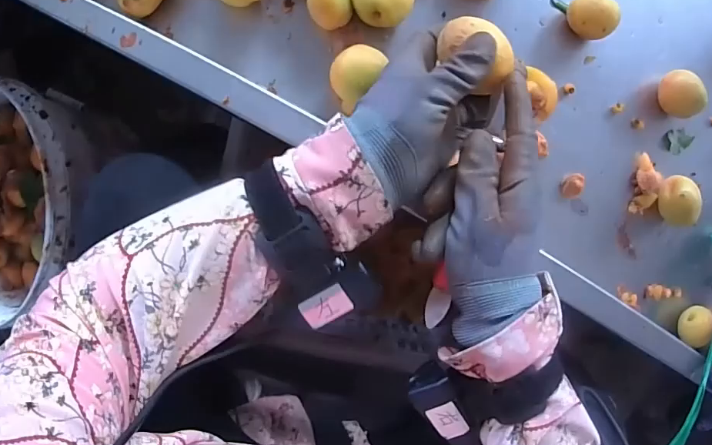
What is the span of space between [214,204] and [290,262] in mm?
55

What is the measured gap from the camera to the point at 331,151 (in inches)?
10.15

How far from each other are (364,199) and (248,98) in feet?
0.424

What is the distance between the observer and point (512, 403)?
27.2 cm

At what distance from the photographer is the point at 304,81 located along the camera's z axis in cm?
39.2

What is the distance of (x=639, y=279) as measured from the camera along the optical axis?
1.341ft

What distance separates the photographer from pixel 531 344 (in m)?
0.258

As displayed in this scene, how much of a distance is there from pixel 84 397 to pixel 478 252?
0.227m

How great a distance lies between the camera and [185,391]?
33.1cm

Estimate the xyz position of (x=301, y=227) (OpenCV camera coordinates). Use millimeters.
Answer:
(-30, 3, 263)

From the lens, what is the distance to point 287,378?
83.0 cm

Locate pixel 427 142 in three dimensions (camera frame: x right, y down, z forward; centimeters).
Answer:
(4.1, -4.6, 26.9)

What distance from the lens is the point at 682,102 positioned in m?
0.356

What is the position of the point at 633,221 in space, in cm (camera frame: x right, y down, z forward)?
(26.6, -0.1, 40.0)

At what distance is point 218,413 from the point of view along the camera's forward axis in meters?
0.388
